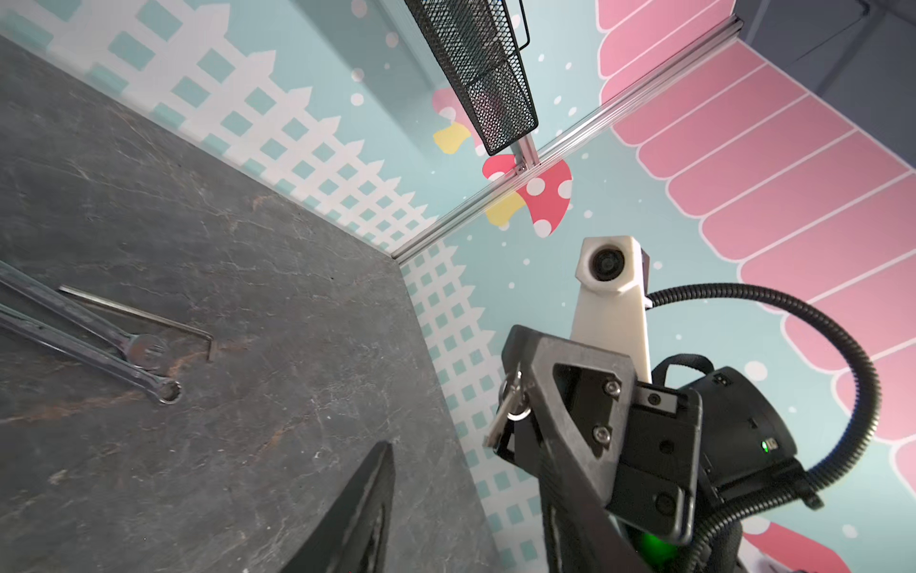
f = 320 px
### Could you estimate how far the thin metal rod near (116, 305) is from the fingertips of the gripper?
34.0 centimeters

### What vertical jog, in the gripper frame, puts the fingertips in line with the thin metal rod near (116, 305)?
down: 5.2 centimeters

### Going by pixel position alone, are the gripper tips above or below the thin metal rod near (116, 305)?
below

